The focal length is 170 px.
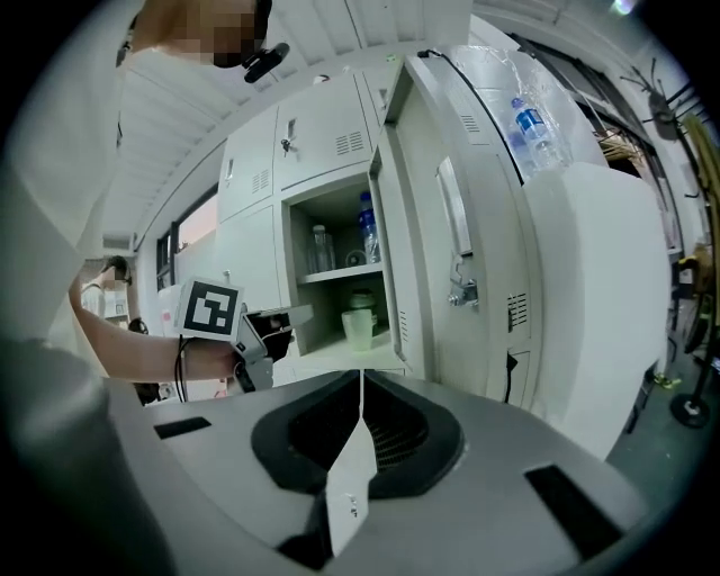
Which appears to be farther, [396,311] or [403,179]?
[396,311]

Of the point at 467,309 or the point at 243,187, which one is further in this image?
the point at 243,187

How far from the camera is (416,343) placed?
0.762 feet

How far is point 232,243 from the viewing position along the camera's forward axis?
18.16 inches

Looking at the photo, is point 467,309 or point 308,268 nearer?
point 467,309

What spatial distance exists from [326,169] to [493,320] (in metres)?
0.453

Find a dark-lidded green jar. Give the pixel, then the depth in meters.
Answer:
[361,303], 0.514 meters

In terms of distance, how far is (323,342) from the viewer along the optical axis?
50.5cm

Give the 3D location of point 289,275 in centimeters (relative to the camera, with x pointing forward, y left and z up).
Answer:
(42.0, 18.4, 3.4)

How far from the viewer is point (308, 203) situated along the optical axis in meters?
0.451

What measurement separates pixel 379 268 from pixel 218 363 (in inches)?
14.13

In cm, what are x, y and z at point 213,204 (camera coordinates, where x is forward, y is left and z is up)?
(158.7, 182.6, 103.9)

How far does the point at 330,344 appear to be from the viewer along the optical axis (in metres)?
0.483

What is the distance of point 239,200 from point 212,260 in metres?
1.646

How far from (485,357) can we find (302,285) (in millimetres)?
448

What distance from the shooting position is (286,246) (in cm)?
41.7

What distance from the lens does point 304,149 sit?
383mm

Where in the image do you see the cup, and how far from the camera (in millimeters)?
(356, 327), 428 millimeters

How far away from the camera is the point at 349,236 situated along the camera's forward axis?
2.217 feet
